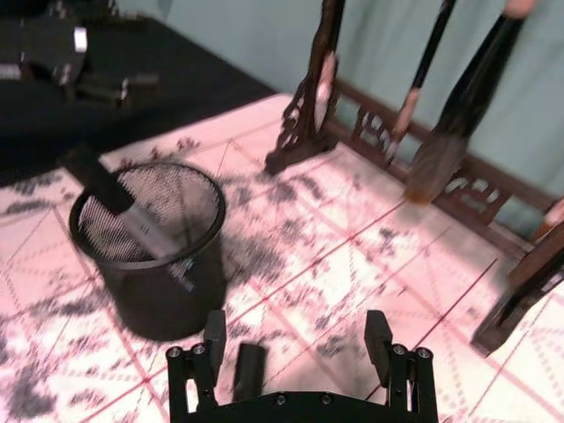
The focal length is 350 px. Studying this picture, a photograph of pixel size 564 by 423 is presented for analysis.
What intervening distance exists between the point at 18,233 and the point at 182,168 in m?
0.18

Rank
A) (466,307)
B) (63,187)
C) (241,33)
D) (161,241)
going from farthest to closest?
(241,33) > (63,187) > (466,307) > (161,241)

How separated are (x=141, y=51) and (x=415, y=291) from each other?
0.57m

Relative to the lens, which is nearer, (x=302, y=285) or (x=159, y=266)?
(x=159, y=266)

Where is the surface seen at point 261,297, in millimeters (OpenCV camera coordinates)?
(-15, 68, 275)

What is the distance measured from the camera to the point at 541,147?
311mm

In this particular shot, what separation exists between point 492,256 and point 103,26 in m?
0.41

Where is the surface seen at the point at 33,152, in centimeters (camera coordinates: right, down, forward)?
(-26.9, -6.5, 37.6)

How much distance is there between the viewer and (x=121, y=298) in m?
0.21

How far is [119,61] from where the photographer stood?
0.55 meters

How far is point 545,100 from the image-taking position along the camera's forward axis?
29.5cm

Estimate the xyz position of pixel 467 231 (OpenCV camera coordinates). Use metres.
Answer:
(0.186, 0.020, 0.343)

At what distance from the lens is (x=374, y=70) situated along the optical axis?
0.40m

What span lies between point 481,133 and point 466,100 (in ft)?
0.50

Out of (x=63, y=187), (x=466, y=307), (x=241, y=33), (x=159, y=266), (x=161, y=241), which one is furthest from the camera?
(x=241, y=33)

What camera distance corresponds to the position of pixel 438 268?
308mm

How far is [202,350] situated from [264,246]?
177 mm

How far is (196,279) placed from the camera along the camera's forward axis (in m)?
0.21

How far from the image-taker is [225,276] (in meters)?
0.29

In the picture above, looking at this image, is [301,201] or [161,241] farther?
[301,201]

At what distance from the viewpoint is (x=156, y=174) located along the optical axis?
24.2 centimetres

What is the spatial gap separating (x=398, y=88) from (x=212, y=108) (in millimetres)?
238

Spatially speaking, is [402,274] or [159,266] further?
[402,274]
